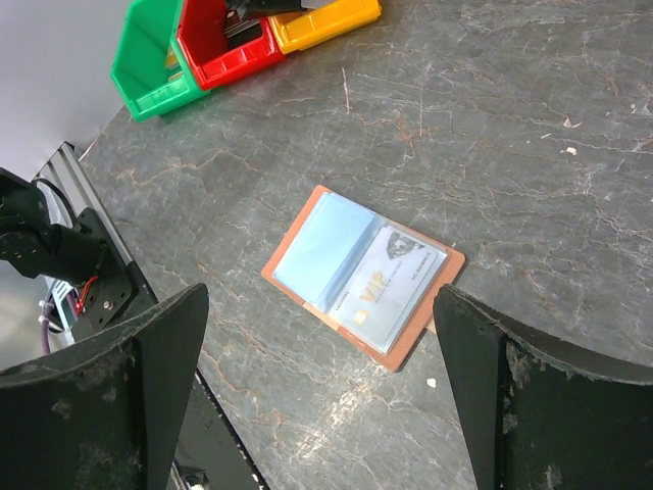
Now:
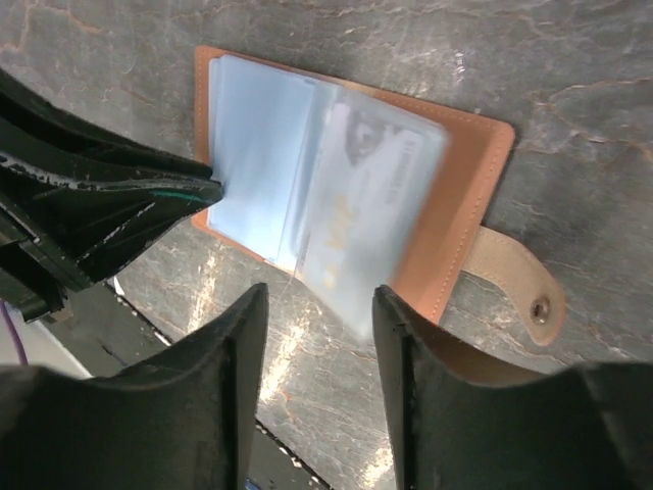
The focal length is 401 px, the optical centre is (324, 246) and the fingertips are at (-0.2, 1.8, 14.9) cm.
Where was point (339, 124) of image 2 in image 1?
[384, 237]
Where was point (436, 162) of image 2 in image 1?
[440, 264]
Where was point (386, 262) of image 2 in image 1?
[405, 311]
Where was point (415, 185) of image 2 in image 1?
[430, 273]
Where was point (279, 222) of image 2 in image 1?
[324, 281]
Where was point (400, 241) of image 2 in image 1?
[416, 300]
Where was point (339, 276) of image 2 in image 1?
[367, 316]
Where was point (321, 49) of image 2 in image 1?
[383, 204]
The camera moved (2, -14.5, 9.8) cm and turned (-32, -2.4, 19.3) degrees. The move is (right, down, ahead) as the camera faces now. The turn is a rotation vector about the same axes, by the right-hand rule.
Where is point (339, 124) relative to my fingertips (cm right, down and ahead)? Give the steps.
Same point in image 1: (384, 237)
Lens distortion: small
Corrected for the turn = (384, 237) rotated by (32, 2.4, -19.3) degrees = (364, -43)
Parallax in y = -43 − 124 = -167 px
Pixels from centre = -43 − 246 = -289 px
Depth = (focal length × move down − pixels from centre × move ahead) / parallax = (401 × (-14.5) − (-289) × 9.8) / (-167) = (-5814.5 − (-2832.2)) / (-167) = -2982.3 / (-167) = 17.9 cm
Right of the camera = (x − centre x) × depth / focal length = (339 − 324) × 17.9 / 401 = 0.7 cm
Down from the camera = (y − centre y) × depth / focal length = (124 − 246) × 17.9 / 401 = -5.4 cm
Offset = (right, down, depth) − fingertips = (0.7, -5.4, 17.9) − (-0.2, 1.8, 14.9) = (0.9, -7.2, 3.0) cm
Between the fingers? no
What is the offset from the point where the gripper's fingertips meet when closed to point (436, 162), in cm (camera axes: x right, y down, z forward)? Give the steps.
Same point in image 1: (440, 264)
Lens distortion: small
Corrected for the turn = (440, 264) rotated by (32, 2.4, -19.3) degrees = (437, -32)
Parallax in y = -32 − 162 = -194 px
Pixels from centre = -32 − 246 = -278 px
Depth = (focal length × move down − pixels from centre × move ahead) / parallax = (401 × (-14.5) − (-278) × 9.8) / (-194) = (-5814.5 − (-2724.4)) / (-194) = -3090.1 / (-194) = 15.9 cm
Right of the camera = (x − centre x) × depth / focal length = (436 − 324) × 15.9 / 401 = 4.4 cm
Down from the camera = (y − centre y) × depth / focal length = (162 − 246) × 15.9 / 401 = -3.3 cm
Offset = (right, down, depth) − fingertips = (4.4, -3.3, 15.9) − (-0.2, 1.8, 14.9) = (4.6, -5.1, 1.0) cm
Between the fingers? no
